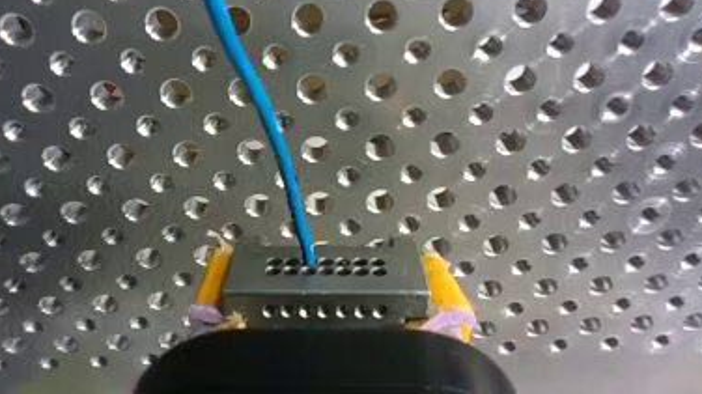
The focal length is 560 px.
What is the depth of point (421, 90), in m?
0.165
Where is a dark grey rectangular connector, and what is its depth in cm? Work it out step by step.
Position in the image: (363, 290)
Edges: (224, 286), (424, 282)
Size in pixels = sqrt((424 - 224)^2 + (286 - 282)^2) = 200 px
Actual size ≈ 3.9 cm
Distance from the camera = focal length * actual size / size in pixels = 560 * 3.9 / 200 = 10.9 cm
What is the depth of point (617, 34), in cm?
15.8
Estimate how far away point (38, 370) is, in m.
0.225
